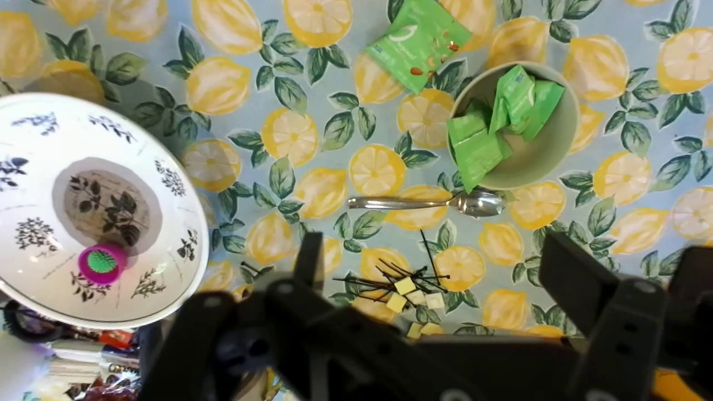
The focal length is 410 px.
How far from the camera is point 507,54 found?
0.48m

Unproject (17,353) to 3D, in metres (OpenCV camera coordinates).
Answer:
(-0.539, 0.243, 0.649)

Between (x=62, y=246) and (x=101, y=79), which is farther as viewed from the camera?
(x=62, y=246)

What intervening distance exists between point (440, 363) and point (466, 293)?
573mm

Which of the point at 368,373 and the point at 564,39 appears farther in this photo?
the point at 564,39

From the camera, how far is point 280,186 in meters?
0.56

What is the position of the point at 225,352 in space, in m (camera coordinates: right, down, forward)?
(-0.032, 0.037, 0.100)

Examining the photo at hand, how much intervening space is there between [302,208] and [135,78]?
0.873 feet

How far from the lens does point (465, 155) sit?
461 mm

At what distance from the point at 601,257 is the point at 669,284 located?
0.12m

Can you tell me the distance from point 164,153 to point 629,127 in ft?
1.86

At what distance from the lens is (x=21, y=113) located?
0.49m

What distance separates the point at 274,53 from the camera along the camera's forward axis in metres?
0.49

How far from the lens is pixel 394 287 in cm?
62.2

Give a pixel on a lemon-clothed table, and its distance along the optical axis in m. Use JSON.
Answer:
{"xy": [289, 133], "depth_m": 0.534}

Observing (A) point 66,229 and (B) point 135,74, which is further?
(A) point 66,229

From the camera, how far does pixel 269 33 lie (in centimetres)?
48.4

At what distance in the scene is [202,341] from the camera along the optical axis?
0.09 m
